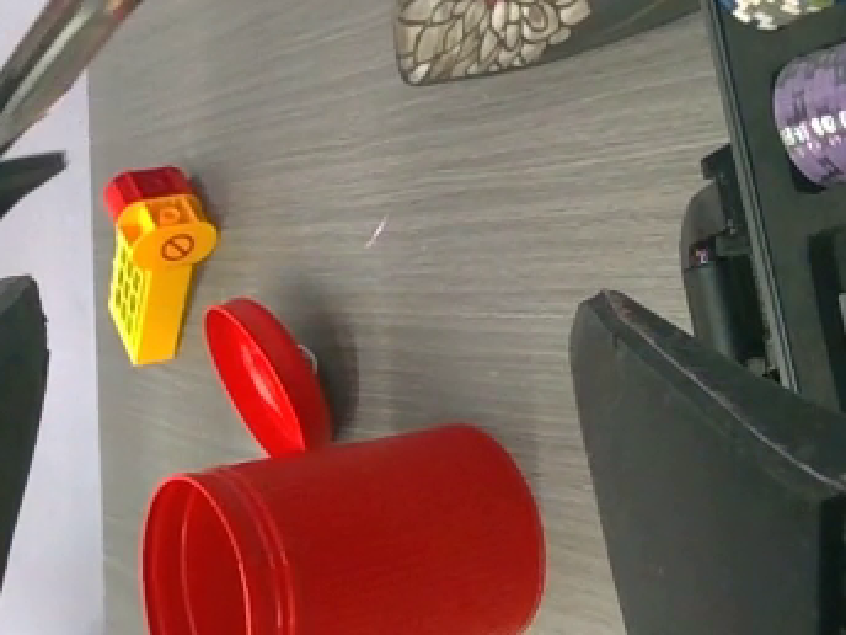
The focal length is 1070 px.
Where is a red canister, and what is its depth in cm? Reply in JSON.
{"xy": [343, 559], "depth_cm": 43.0}
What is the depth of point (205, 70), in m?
0.762
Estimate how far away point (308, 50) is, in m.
0.649
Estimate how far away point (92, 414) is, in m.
1.014
